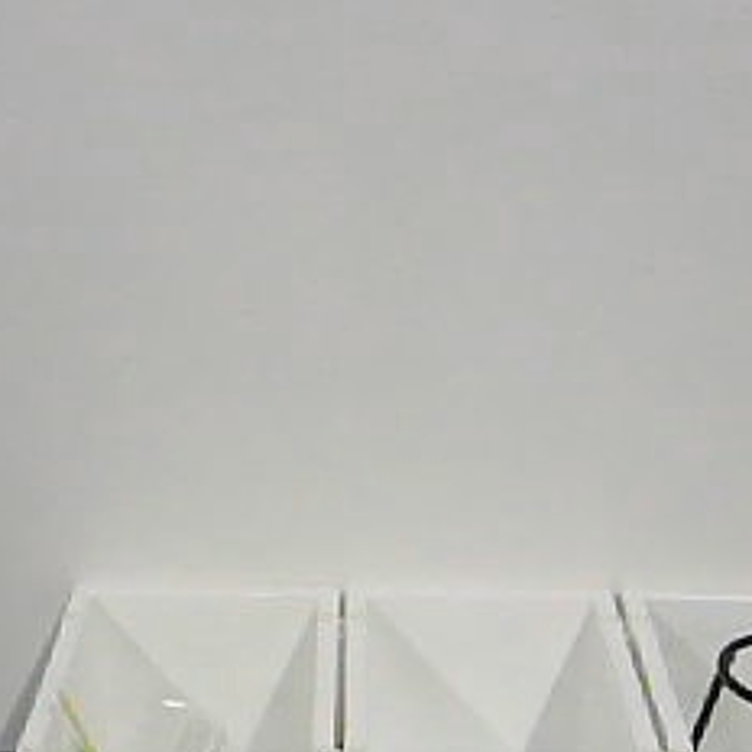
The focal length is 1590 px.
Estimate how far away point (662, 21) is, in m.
0.793
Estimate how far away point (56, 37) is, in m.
0.798
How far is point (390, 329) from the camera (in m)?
0.860
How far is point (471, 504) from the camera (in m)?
0.899
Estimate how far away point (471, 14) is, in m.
0.793
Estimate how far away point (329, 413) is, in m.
0.879
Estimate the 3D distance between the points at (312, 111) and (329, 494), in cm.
21.1
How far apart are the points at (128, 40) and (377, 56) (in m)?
0.125
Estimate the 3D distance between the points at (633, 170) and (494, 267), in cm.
8.6
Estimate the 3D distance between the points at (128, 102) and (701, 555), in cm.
40.1
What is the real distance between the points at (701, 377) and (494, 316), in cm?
11.9
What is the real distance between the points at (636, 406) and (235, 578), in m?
0.247
